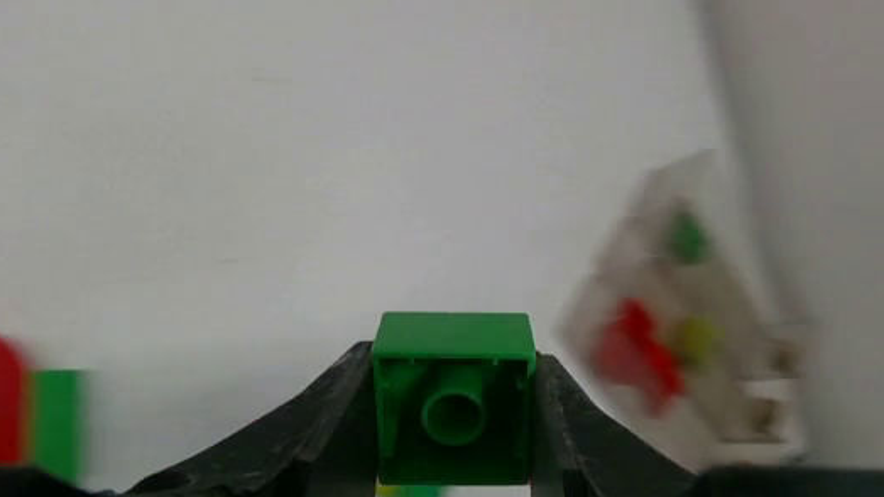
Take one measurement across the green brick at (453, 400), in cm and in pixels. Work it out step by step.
True size ≈ 3.4 cm
Opposite edges: (453, 313), (453, 484)
Apparent size = 484 − 313 = 171 px
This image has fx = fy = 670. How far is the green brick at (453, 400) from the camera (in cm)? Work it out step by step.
Distance from the camera = focal length × true size / apparent size = 670 × 3.4 / 171 = 13.3 cm
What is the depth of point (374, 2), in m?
0.45
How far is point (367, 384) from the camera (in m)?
0.13
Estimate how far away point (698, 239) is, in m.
0.64
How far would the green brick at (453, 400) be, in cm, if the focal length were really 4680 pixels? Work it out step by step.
Distance from the camera = focal length × true size / apparent size = 4680 × 3.4 / 171 = 93.1 cm
